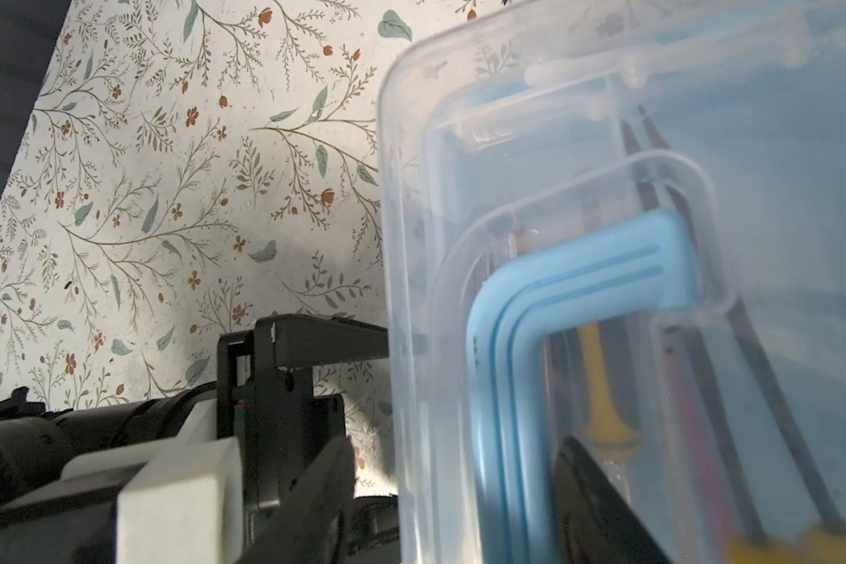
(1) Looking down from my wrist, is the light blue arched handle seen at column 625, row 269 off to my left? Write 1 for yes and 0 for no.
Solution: 0
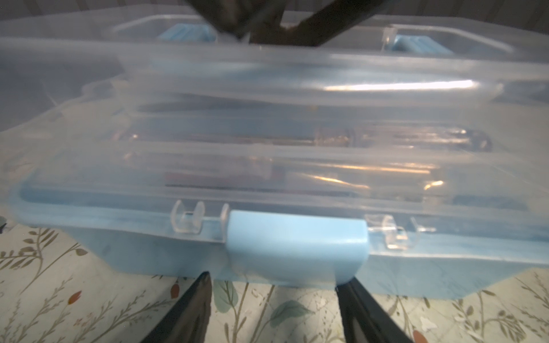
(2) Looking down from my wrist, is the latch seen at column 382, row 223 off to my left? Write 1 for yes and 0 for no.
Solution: 0
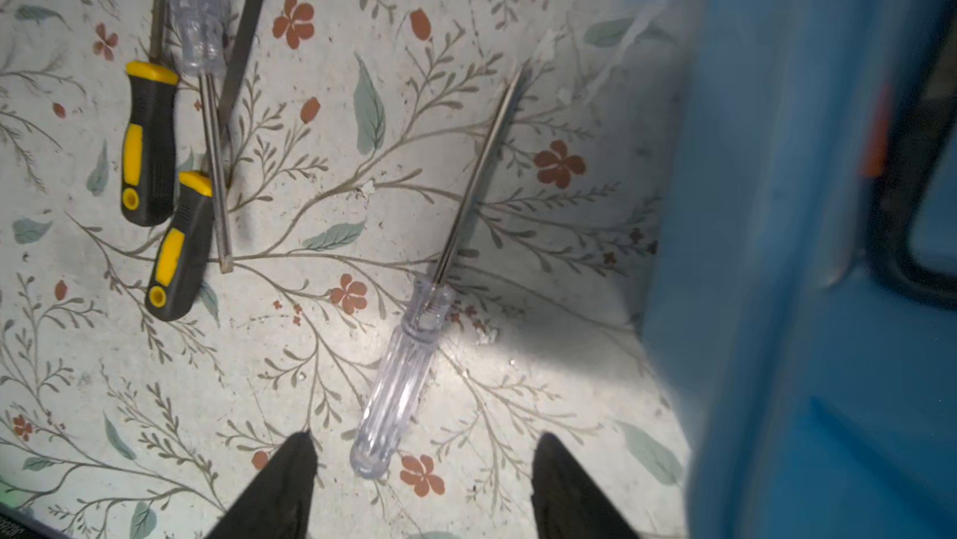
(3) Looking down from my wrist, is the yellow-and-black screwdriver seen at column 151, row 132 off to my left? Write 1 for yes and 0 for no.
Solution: 1
